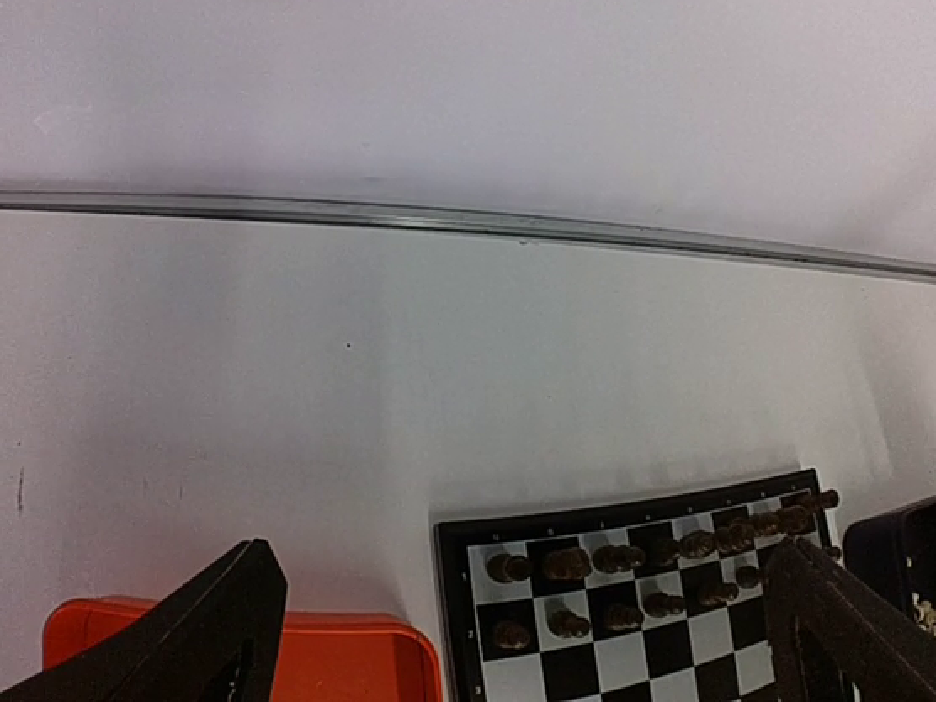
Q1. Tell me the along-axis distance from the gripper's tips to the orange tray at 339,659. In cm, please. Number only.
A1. 7.7

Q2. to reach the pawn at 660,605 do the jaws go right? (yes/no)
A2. yes

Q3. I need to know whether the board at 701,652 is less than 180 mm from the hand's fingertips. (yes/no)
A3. no

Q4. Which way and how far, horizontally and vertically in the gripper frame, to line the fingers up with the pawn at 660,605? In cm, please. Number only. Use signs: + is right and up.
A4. 7.8, -19.7

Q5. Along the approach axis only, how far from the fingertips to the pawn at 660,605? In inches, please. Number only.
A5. 4.7

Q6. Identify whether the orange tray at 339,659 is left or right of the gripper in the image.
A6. left

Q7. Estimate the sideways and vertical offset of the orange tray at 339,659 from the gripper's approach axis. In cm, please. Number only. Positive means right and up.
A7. -9.5, -19.0

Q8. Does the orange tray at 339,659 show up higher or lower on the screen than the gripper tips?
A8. lower

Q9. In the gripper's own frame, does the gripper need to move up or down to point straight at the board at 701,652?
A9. down

